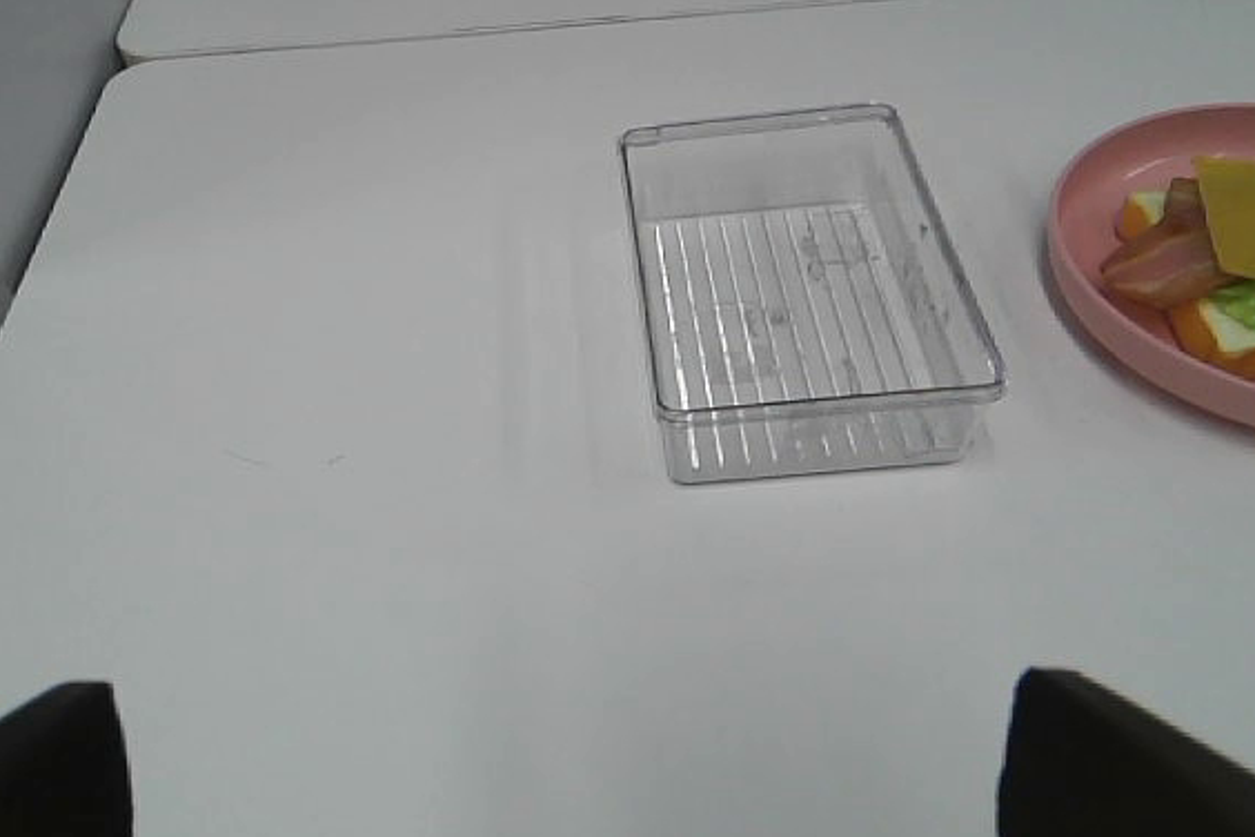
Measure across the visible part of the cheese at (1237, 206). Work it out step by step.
Real size: about 4.8 cm
Edge pixels: (1237, 159), (1237, 274)
Size in the image = 274 - 159 = 115 px
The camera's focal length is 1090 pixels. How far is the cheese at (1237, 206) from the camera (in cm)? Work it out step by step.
Depth = focal length * real size / size in the image = 1090 * 4.8 / 115 = 45.5 cm
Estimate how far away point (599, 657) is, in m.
0.405
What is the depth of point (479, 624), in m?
0.417
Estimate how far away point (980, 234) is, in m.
0.541
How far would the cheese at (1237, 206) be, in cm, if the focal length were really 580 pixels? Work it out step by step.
Depth = focal length * real size / size in the image = 580 * 4.8 / 115 = 24.2 cm
